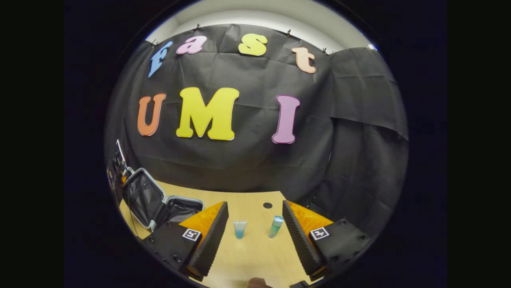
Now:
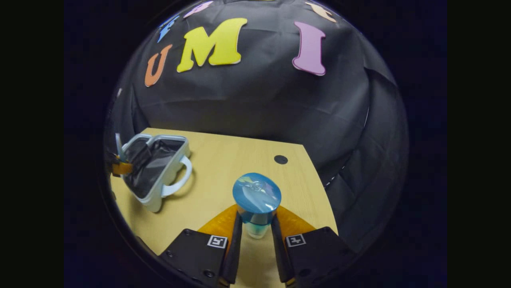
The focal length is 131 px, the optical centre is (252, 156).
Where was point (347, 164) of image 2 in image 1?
[316, 197]
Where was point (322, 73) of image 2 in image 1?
[292, 140]
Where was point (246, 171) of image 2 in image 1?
[250, 219]
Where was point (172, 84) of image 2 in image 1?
[172, 146]
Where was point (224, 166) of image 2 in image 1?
[234, 218]
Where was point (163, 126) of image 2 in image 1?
[163, 180]
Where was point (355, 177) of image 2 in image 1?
[325, 205]
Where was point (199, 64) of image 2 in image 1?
[199, 135]
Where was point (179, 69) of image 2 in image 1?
[178, 134]
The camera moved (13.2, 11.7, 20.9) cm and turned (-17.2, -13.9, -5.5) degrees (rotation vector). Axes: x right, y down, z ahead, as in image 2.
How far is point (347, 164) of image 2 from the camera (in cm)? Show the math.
Match in image 1: (316, 197)
Lens distortion: too large to triangulate
Depth by eye ≈ 76.0 cm
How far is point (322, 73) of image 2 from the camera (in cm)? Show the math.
Match in image 1: (292, 140)
Lens distortion: too large to triangulate
Depth by eye ≈ 42.3 cm
